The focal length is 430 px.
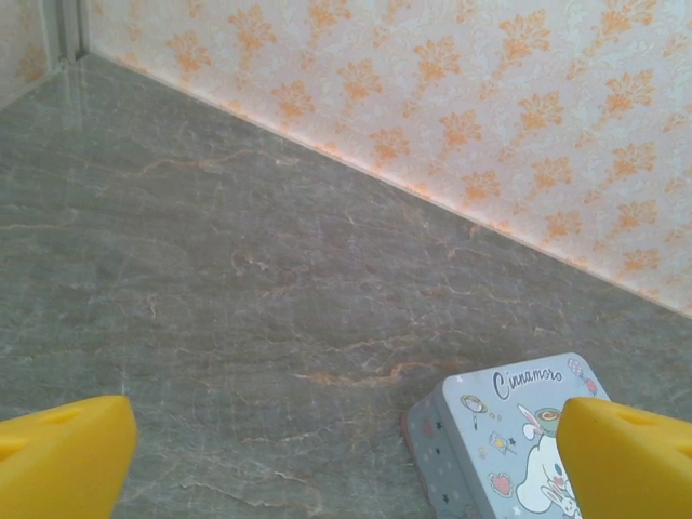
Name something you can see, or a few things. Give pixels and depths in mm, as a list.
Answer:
- pale blue rectangular cartoon-printed tin (508, 460): 300 mm

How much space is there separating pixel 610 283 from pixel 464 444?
48.5 cm

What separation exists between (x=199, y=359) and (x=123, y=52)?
1.447 feet

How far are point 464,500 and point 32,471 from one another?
302mm

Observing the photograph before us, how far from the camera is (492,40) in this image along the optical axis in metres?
0.47

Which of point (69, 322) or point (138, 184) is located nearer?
point (69, 322)

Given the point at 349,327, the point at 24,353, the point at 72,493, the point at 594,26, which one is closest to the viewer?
the point at 72,493

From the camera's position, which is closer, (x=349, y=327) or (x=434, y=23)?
(x=349, y=327)

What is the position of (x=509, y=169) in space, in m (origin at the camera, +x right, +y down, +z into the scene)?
(0.231, -0.125, 0.578)

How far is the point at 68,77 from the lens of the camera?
0.48m

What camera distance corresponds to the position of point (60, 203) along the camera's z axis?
380mm

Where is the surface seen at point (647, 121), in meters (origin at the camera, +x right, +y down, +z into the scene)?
(0.368, -0.167, 0.506)

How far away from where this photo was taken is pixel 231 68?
21.37 inches

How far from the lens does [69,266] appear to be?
0.35 m

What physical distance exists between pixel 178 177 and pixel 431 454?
0.36 meters

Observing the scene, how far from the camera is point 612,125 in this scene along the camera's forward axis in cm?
51.6

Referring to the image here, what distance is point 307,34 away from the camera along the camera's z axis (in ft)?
1.64

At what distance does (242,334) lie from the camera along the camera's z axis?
0.37m
